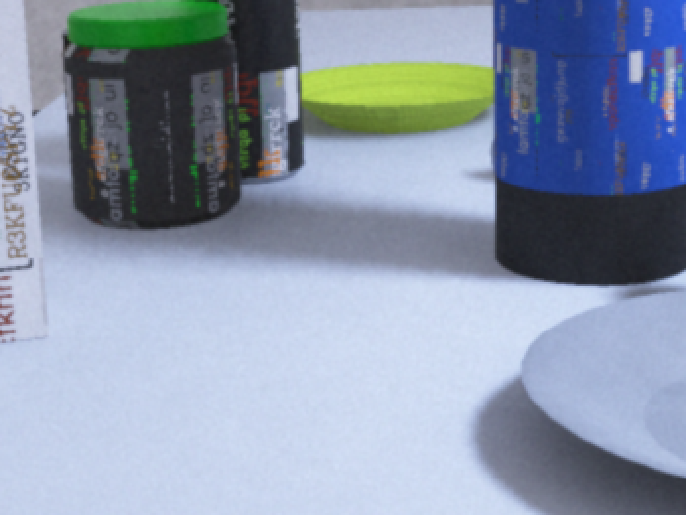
The can at <259, 56> appears at a camera distance of seventy-nine centimetres.
In terms of distance to the camera, between the surface at <87, 334> and the surface at <316, 60> the larger belongs to the surface at <316, 60>.
Between the surface at <608, 137> and the surface at <113, 164>, the more distant from the lens is the surface at <113, 164>.
Of the pair the surface at <4, 176> and the surface at <38, 125>, the one farther out is the surface at <38, 125>.
